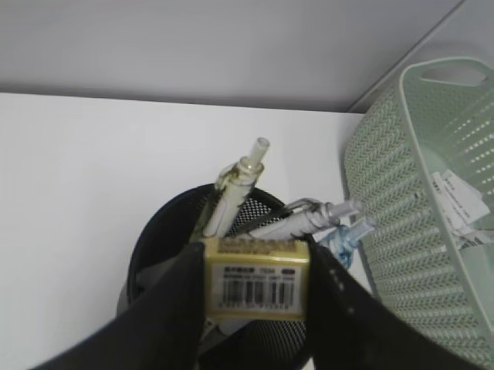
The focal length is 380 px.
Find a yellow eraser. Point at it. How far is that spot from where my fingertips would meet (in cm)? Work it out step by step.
Where the fingertips would meet: pixel (255, 282), depth ≈ 12.0 cm
Yellow eraser: pixel (256, 277), depth ≈ 11.1 cm
Forward = object depth - fingertip depth = 11.1 - 12.0 = -0.9 cm
Right of the fingertips ≈ 0.0 cm
Down from the fingertips ≈ -0.4 cm
Distance = √(forward² + right² + down²) = √((-0.9)² + 0.0² + (-0.4)²) = 1.0 cm
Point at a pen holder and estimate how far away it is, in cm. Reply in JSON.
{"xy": [273, 344], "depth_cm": 16.7}
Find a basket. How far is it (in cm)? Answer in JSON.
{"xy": [428, 126], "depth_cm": 33.2}
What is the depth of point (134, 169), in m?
0.256
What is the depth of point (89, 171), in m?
0.245
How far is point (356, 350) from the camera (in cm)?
7.0
